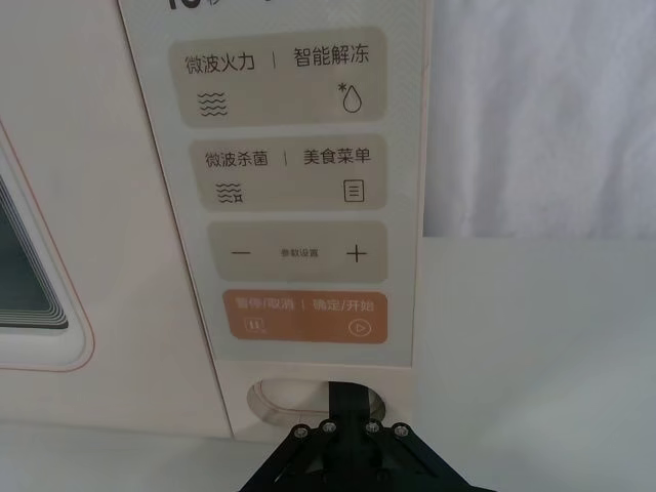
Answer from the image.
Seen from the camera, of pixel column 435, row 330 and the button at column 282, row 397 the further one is pixel column 435, row 330.
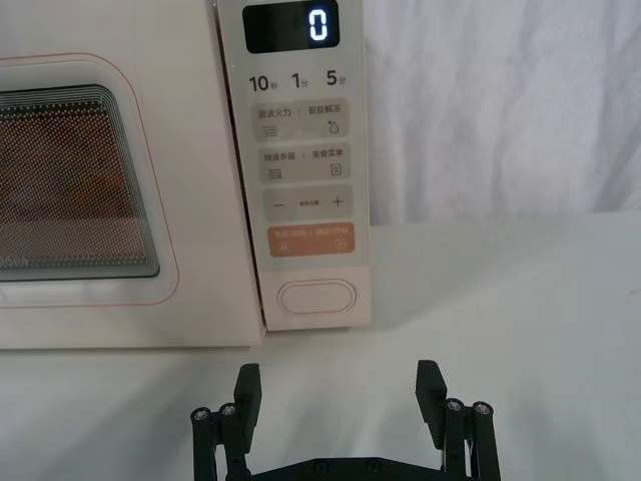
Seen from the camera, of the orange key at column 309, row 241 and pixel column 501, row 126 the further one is pixel column 501, row 126.
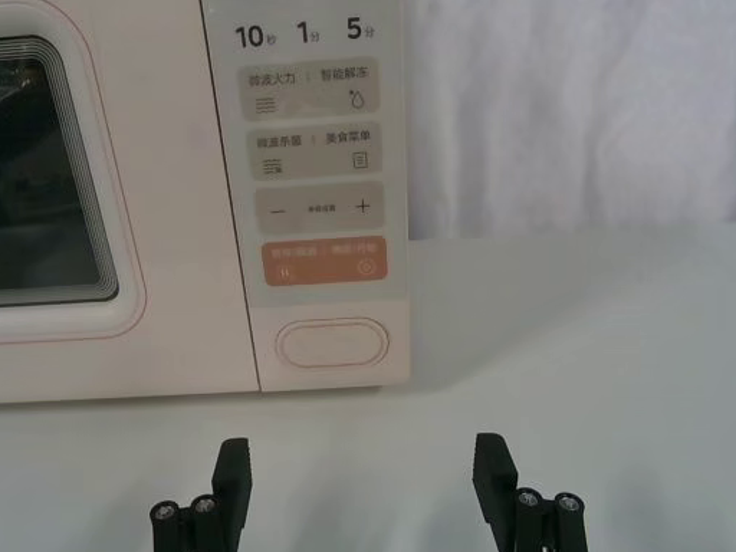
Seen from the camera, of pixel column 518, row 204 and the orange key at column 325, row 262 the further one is pixel column 518, row 204.
